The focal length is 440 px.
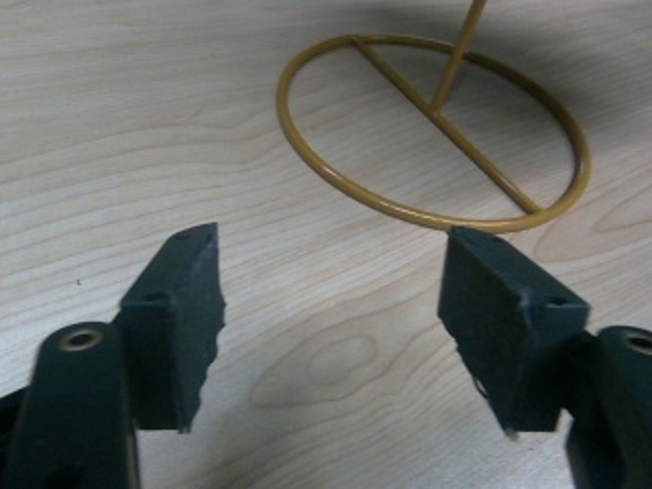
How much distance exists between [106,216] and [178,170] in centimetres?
3.7

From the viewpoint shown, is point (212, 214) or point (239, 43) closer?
point (212, 214)

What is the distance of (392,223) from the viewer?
186 mm

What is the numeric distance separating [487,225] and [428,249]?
3.0 centimetres

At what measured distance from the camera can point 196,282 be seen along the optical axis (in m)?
0.08

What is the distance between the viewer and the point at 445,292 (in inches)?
4.01

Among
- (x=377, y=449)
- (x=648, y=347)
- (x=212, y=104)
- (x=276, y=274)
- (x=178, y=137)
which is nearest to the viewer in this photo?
(x=648, y=347)

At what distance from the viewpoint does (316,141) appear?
0.21m

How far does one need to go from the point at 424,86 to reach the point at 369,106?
4.3 cm

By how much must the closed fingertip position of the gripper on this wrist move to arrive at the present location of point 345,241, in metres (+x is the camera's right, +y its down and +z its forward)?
(0.007, -0.009, 0.060)

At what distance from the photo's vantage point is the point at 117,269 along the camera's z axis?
0.15 meters

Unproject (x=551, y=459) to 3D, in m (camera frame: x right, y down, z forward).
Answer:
(0.065, 0.063, 0.133)

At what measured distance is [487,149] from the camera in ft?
0.75

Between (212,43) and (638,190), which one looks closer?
(638,190)

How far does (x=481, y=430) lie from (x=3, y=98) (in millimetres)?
238

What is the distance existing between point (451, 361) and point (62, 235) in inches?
5.59

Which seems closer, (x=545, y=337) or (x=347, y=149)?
(x=545, y=337)

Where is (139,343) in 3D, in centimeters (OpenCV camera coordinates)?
(-3.0, 1.6, 6.9)

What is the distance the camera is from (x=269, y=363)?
136 millimetres

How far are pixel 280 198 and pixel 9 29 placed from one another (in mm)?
191

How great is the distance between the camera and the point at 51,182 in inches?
6.53

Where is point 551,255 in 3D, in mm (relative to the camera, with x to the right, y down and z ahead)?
(92, 5, 188)

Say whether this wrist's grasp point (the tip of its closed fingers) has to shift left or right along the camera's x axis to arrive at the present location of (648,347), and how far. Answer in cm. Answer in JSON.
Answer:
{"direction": "right", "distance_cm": 4.7}

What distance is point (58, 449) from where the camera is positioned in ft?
0.15

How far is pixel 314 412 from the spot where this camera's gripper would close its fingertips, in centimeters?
4.4

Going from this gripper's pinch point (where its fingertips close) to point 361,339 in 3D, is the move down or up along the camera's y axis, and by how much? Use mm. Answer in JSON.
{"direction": "down", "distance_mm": 24}

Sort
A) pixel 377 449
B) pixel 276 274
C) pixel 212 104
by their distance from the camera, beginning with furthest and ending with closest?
pixel 212 104, pixel 276 274, pixel 377 449
